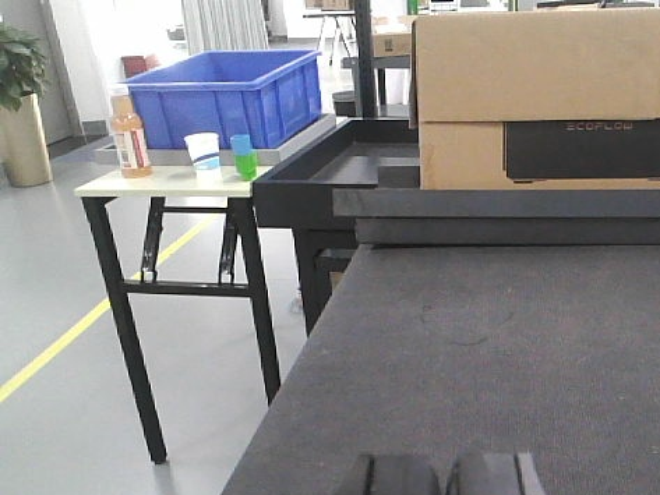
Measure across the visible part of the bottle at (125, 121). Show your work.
Real size ~ 20.1 cm
Endpoints: (119, 85), (136, 176)
Size in pixels = sqrt((136 - 119)**2 + (176 - 85)**2) = 93 px
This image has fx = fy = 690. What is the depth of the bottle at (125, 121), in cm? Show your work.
Depth = focal length * real size / size in pixels = 690 * 20.1 / 93 = 149.1 cm
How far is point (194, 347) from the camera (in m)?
2.416
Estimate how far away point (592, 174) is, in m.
0.926
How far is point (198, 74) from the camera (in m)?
1.959
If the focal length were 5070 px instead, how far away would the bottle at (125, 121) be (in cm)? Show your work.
Depth = focal length * real size / size in pixels = 5070 * 20.1 / 93 = 1095.8 cm
